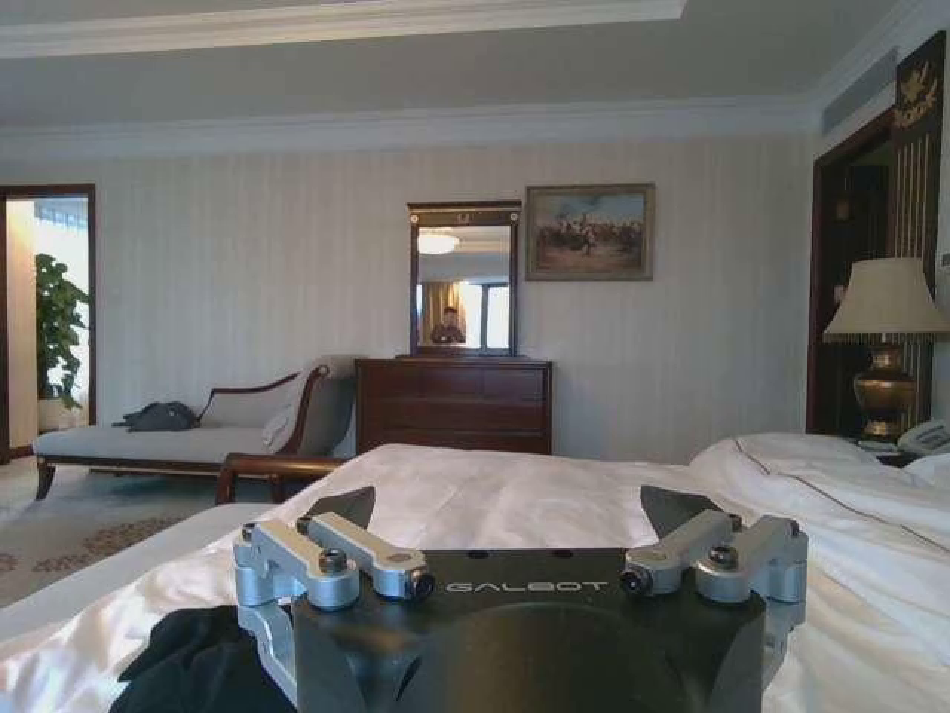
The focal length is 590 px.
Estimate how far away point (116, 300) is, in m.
3.897
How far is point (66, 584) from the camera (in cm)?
121.7
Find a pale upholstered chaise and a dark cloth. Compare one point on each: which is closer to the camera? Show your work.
Pale upholstered chaise: at (299, 415), depth ≈ 307.2 cm
Dark cloth: at (159, 416), depth ≈ 358.0 cm
Depths: 307.2 < 358.0
Answer: pale upholstered chaise
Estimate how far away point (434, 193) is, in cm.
362.4
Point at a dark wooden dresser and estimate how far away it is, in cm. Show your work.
Location: (480, 401)
Edges: (358, 405), (551, 405)
Size in the image = 551 − 358 = 193 px
Actual size ≈ 107.2 cm
Depth = focal length × actual size / size in the image = 590 × 107.2 / 193 = 327.7 cm
